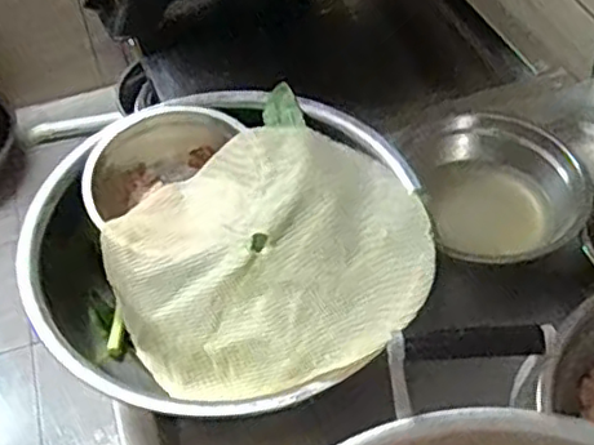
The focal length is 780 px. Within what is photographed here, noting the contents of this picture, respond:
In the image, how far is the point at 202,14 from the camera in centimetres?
131.0

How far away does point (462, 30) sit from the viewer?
1449mm

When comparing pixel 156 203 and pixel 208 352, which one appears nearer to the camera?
pixel 208 352

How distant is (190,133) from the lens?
0.779 metres

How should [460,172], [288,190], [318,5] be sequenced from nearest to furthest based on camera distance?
[288,190] → [460,172] → [318,5]

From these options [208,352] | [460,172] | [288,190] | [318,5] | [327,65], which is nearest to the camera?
[208,352]

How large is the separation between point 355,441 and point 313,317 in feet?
0.723

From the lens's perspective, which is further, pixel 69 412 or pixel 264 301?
pixel 69 412

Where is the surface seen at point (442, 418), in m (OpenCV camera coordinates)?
(0.077, 0.104, 0.419)

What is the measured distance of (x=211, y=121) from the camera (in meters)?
0.781

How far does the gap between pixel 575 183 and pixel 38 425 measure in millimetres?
1260

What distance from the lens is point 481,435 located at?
0.420 meters

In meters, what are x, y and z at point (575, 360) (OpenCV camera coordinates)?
(0.218, 0.108, 0.619)

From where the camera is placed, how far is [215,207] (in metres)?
0.718

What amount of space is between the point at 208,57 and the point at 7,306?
77.1 centimetres

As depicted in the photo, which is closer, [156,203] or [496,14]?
[156,203]

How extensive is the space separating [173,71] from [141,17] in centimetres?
15.4

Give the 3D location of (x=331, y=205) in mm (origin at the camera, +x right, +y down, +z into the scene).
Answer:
(30, -15, 695)

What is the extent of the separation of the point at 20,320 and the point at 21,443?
26.7 cm

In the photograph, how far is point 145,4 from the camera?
1.241 m

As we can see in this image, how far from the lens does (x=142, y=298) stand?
664mm

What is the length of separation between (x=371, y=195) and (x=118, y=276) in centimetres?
23.1

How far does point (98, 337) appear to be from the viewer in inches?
27.42
